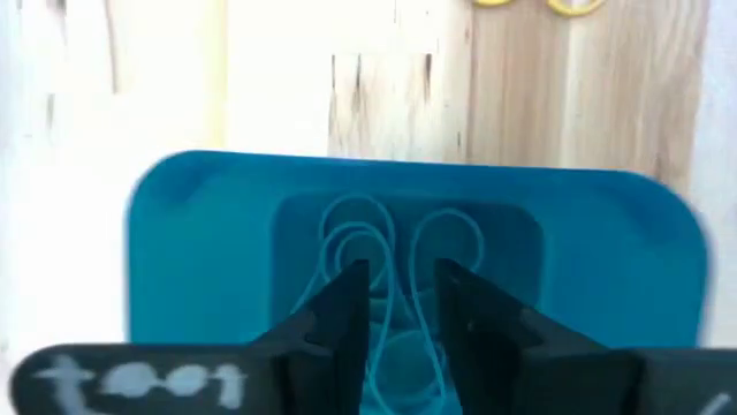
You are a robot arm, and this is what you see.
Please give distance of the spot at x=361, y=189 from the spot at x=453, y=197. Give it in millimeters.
35 mm

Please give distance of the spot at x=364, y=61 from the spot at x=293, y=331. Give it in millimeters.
112 mm

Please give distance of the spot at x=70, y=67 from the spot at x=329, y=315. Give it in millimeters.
176 mm

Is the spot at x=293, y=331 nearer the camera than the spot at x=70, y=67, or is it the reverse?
the spot at x=293, y=331

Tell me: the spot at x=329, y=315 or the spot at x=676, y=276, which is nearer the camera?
the spot at x=329, y=315

